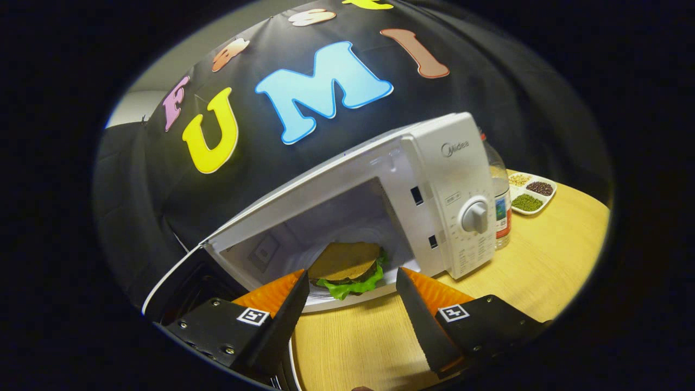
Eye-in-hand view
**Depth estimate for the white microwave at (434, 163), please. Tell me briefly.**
Approximately 128 mm.

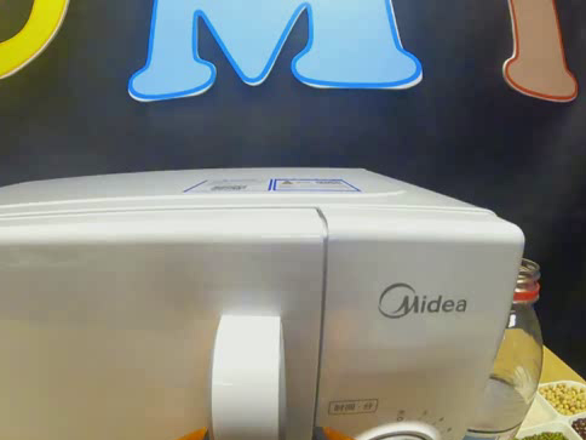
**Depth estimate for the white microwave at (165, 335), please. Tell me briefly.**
Approximately 115 mm.

